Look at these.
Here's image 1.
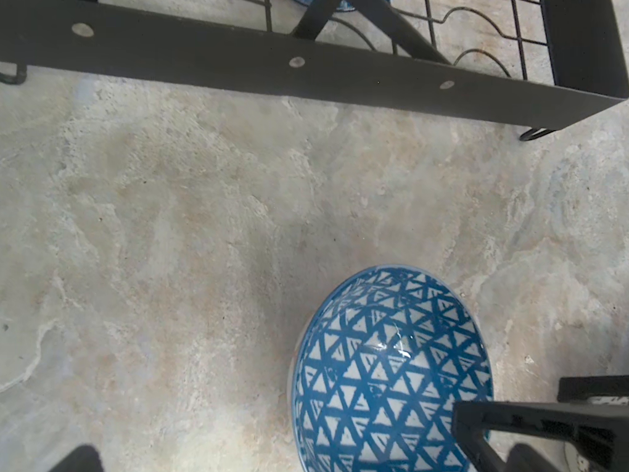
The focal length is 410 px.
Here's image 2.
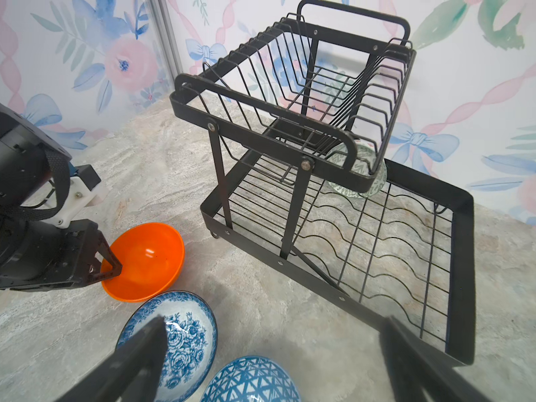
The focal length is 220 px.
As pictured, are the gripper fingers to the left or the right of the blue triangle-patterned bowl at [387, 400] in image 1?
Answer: Left.
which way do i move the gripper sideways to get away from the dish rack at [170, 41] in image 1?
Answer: Right.
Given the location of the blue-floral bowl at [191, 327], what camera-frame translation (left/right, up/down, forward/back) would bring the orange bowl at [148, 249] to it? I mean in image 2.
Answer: Right: 88 millimeters, down: 94 millimeters and back: 50 millimeters.
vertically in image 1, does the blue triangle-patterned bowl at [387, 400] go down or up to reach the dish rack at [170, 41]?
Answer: Up.
